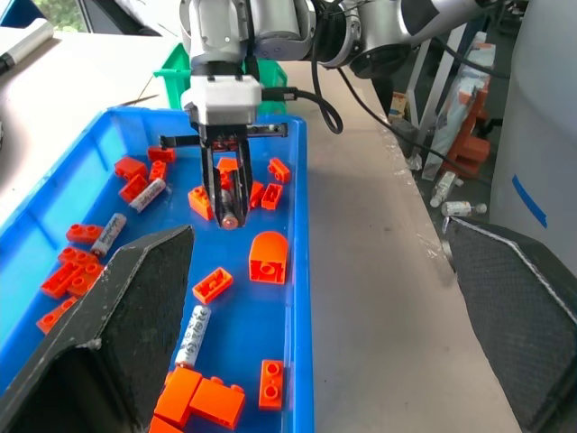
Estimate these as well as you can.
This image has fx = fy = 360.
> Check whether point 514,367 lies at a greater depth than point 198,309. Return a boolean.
False
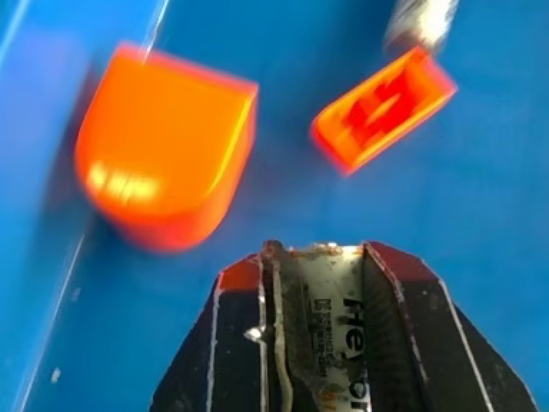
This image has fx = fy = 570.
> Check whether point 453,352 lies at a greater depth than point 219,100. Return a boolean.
False
